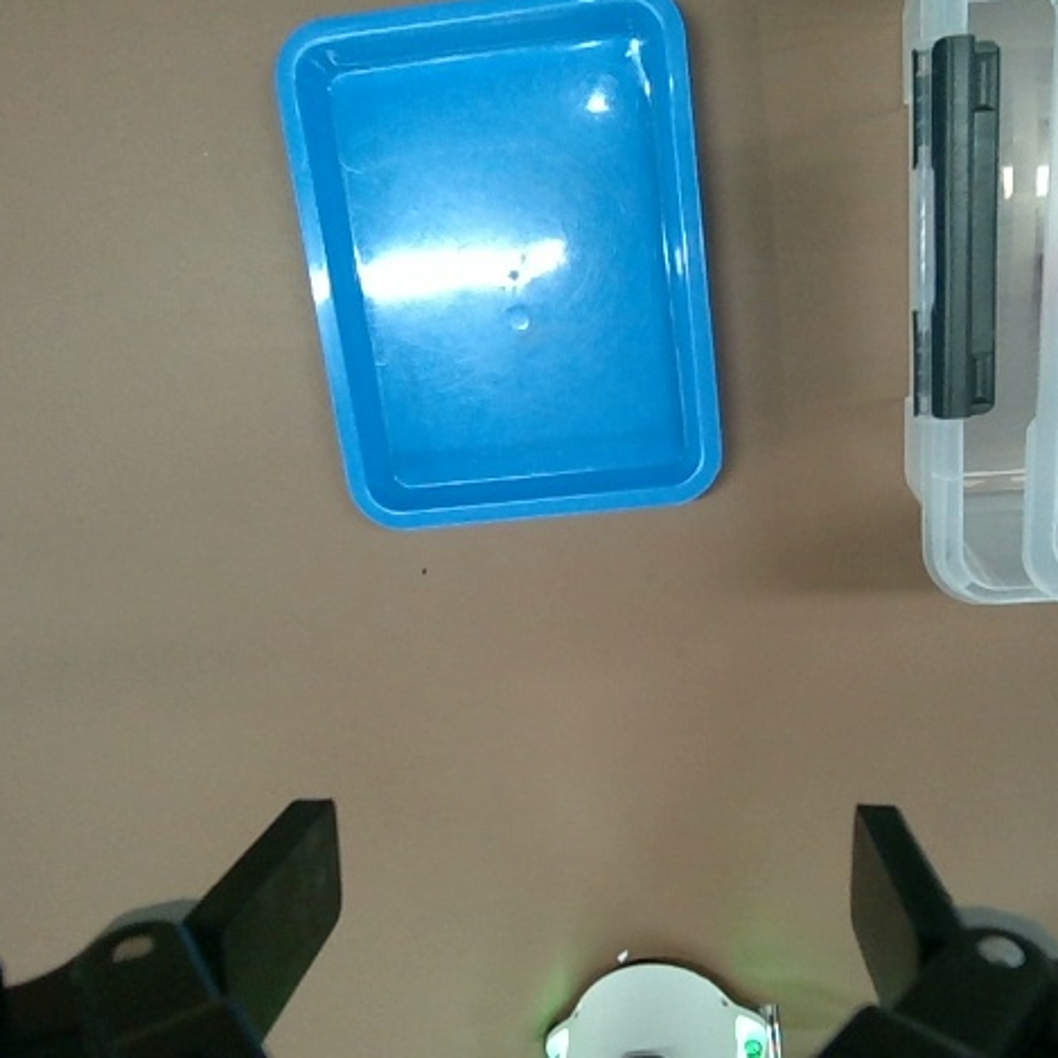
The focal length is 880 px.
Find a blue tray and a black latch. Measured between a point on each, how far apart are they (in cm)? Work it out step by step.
Blue tray: at (495, 161), depth ~ 58.6 cm
Black latch: at (955, 77), depth ~ 40.8 cm
Difference across the image ~ 25.0 cm
Depth difference = 58.6 - 40.8 = 17.8 cm
Total distance = sqrt(difference across the image**2 + depth difference**2) = sqrt(25.0**2 + 17.8**2) = 30.7 cm
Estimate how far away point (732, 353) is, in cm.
61.2
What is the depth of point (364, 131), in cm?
58.4
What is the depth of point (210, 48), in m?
0.58
